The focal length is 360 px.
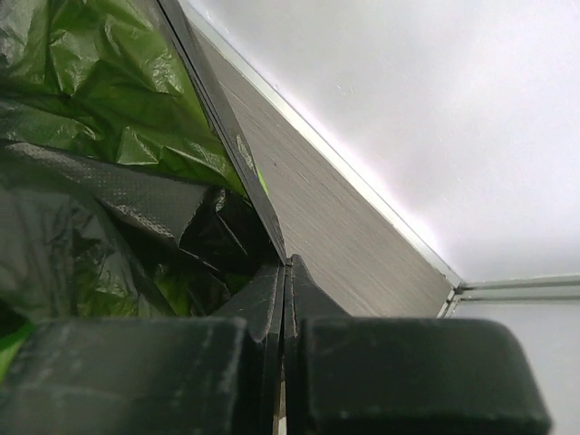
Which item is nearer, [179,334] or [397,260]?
[179,334]

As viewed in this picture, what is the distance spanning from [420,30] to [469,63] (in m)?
0.068

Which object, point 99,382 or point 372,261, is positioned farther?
point 372,261

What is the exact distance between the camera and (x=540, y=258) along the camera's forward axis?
0.532 m

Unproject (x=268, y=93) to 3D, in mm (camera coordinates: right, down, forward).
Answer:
(-40, -215, 619)

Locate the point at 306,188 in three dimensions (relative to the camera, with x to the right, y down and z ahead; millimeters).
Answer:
(26, -48, 600)

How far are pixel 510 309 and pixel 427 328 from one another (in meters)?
0.674

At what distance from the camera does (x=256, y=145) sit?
0.586m

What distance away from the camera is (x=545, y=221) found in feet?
1.577

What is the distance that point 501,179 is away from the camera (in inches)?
18.84

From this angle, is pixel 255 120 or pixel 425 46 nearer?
pixel 425 46

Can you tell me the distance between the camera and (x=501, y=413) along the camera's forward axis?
3.0 cm

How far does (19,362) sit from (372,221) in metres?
0.625

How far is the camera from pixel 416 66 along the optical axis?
441mm

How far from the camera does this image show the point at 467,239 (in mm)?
601

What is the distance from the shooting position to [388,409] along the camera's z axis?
0.098 feet

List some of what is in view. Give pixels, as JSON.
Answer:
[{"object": "bag", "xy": [100, 190]}]

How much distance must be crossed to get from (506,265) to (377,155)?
0.283 m
